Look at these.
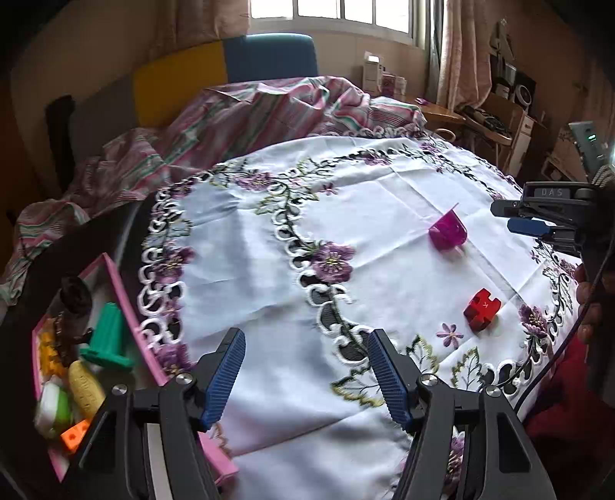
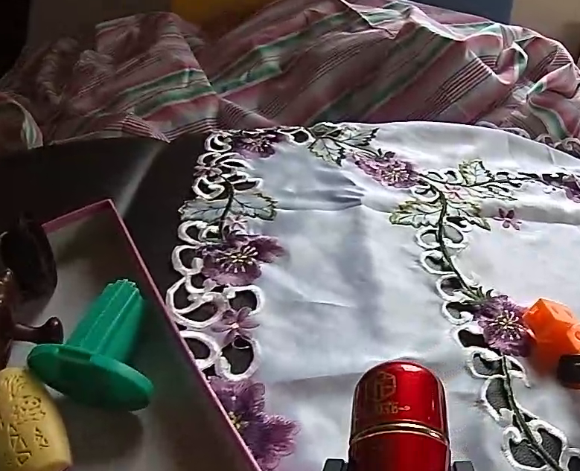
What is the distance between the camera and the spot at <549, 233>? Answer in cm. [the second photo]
38.5

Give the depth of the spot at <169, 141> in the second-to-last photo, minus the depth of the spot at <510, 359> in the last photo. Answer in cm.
28.8

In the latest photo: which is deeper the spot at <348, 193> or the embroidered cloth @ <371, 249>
spot at <348, 193>

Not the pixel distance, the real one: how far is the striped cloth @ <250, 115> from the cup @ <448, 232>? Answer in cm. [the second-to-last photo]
54.4

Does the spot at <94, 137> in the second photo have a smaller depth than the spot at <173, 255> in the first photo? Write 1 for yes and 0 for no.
0

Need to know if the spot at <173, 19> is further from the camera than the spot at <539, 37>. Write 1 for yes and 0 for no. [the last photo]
1

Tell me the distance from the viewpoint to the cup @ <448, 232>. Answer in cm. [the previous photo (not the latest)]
26.2

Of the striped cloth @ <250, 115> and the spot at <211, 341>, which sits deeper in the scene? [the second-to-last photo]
striped cloth @ <250, 115>

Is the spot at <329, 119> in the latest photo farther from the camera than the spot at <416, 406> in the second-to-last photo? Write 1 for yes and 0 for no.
1

